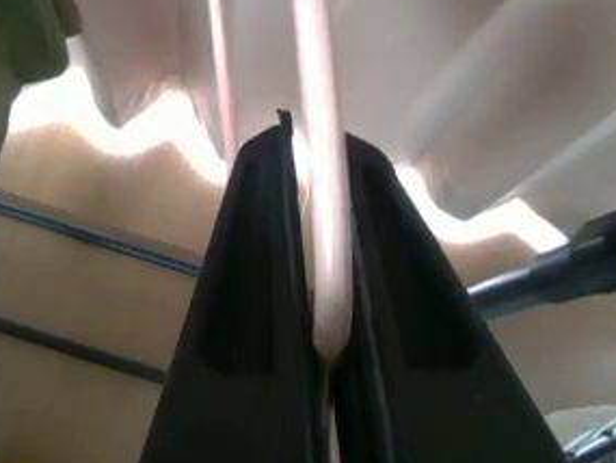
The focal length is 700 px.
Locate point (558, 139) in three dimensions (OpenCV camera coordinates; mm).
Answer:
(303, -113, 866)

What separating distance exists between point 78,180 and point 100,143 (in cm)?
6.0

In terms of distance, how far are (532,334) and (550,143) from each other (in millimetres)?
331

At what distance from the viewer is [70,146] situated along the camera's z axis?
0.958 metres

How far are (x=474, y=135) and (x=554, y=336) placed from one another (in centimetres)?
36.6

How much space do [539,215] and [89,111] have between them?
0.691 meters

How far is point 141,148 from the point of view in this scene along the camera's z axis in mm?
976

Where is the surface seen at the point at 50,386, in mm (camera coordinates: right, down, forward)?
(-340, 204, 919)

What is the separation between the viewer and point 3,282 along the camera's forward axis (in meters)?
0.921

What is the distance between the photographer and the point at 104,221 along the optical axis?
37.58 inches

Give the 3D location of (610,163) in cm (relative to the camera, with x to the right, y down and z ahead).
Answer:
(37.3, -8.6, 88.9)

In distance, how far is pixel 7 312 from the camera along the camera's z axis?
918 millimetres

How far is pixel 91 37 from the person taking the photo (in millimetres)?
753

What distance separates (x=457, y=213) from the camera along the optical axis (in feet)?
3.472

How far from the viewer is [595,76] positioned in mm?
717

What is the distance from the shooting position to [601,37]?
2.124ft
